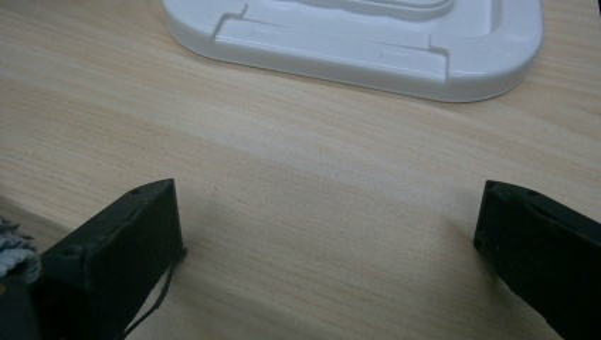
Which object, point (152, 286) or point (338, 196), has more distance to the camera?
Point (338, 196).
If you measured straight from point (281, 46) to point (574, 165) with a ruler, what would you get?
118 millimetres.
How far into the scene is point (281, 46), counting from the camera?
124 millimetres.
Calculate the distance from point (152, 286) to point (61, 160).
74 millimetres.
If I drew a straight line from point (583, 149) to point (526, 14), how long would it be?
61 millimetres.
